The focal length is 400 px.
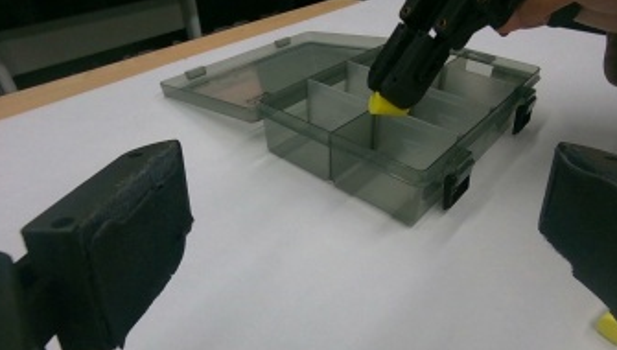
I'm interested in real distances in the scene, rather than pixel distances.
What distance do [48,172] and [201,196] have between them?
114 millimetres

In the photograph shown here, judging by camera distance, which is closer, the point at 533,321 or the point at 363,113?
the point at 533,321

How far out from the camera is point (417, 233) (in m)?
0.228

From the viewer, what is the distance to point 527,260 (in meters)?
0.208

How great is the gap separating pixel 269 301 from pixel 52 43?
1637 millimetres

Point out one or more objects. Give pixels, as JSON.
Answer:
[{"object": "box", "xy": [389, 151]}, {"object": "loose earplug", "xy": [612, 328]}]

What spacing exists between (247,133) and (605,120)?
1.003ft

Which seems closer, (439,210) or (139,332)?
(139,332)

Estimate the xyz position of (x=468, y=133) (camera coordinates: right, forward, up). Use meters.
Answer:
(0.097, 0.234, 0.025)

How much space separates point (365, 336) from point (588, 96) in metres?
0.340

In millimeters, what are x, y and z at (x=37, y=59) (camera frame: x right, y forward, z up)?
(-949, 1458, 405)

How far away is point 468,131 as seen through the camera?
0.762 feet

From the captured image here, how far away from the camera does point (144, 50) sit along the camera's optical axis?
1.722 metres

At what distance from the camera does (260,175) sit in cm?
27.6

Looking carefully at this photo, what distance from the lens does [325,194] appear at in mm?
258

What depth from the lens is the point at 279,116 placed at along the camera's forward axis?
0.263 meters

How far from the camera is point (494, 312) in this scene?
0.184 metres

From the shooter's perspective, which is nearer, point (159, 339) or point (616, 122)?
point (159, 339)
